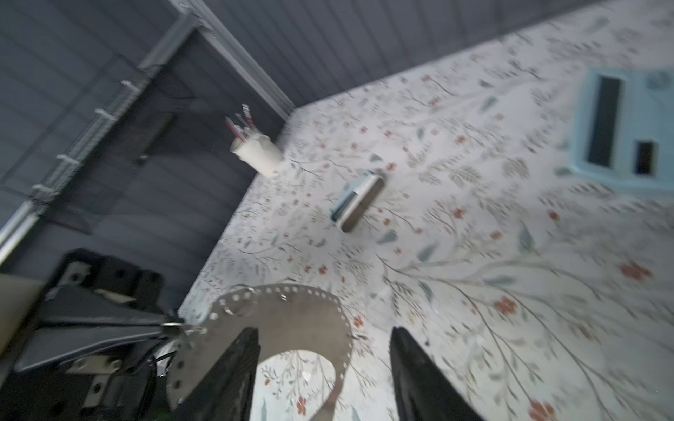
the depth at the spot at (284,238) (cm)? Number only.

51.0

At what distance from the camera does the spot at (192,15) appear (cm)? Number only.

67.2

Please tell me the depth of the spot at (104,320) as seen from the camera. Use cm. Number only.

14.0

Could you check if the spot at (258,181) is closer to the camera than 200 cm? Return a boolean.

true

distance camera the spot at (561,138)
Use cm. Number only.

26.0

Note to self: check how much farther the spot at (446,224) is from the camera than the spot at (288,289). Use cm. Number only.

10.4

